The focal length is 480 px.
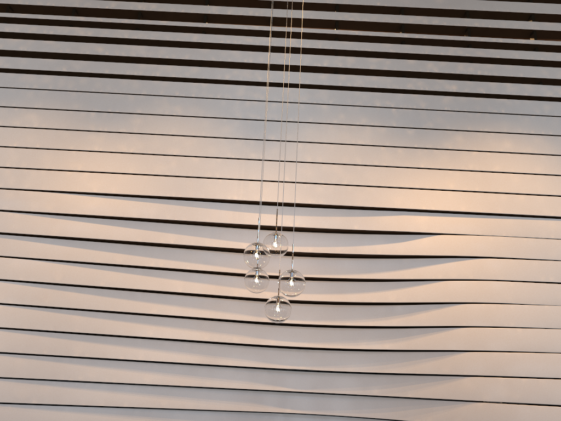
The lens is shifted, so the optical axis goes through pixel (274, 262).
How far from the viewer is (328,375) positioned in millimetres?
4107

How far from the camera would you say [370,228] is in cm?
382

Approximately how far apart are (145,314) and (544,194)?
3.36 metres

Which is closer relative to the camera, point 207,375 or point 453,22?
point 207,375

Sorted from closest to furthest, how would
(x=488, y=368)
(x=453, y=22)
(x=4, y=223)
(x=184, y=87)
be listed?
(x=488, y=368)
(x=4, y=223)
(x=184, y=87)
(x=453, y=22)

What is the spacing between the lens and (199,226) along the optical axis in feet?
12.7

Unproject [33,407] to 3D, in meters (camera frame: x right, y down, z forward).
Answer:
(-1.81, 1.08, 3.62)

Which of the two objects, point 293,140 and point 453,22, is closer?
point 293,140

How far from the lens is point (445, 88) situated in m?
4.10

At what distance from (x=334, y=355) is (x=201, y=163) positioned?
1.93 metres

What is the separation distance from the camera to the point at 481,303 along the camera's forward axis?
3709mm

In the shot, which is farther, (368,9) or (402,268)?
(368,9)

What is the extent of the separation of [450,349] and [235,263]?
70.2 inches

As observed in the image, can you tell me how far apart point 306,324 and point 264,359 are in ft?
1.55

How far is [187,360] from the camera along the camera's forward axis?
390 cm

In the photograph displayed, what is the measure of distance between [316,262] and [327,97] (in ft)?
4.59

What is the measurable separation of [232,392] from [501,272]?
2355 millimetres

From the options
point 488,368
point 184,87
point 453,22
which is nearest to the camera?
point 488,368

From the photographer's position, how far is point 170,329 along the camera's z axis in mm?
3875

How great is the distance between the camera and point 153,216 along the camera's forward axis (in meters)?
3.80

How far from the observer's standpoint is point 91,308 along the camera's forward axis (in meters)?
3.75

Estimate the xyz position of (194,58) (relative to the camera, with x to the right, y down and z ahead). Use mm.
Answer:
(-685, -1742, 4131)

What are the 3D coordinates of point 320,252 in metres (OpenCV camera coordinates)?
(0.36, -0.08, 3.86)
